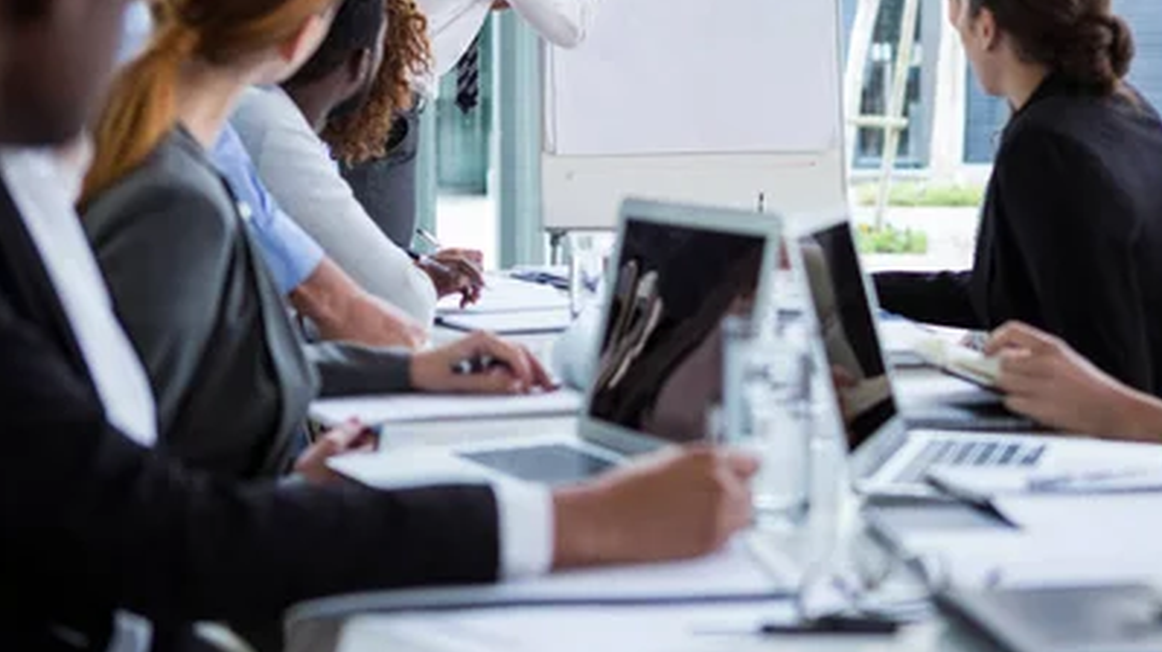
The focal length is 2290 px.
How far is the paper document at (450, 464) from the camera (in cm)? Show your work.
Edge pixels: (332, 470), (517, 472)
Actual size ≈ 18.0 cm
Apparent size = sqrt((517 - 332)^2 + (472 - 470)^2) = 185 px
Depth = focal length * actual size / apparent size = 2290 * 18.0 / 185 = 222.8 cm
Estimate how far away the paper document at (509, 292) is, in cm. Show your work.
Edge pixels: (438, 301), (569, 301)
Actual size ≈ 23.5 cm
Apparent size = 569 - 438 = 131 px
Depth = focal length * actual size / apparent size = 2290 * 23.5 / 131 = 410.8 cm
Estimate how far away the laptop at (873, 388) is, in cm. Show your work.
Edge pixels: (850, 220), (927, 496)
Actual size ≈ 28.9 cm
Apparent size = sqrt((927 - 850)^2 + (496 - 220)^2) = 287 px
Depth = focal length * actual size / apparent size = 2290 * 28.9 / 287 = 230.6 cm
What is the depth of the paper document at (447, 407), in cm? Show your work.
Edge pixels: (311, 412), (582, 402)
Actual size ≈ 32.3 cm
Apparent size = sqrt((582 - 311)^2 + (412 - 402)^2) = 271 px
Depth = focal length * actual size / apparent size = 2290 * 32.3 / 271 = 272.9 cm
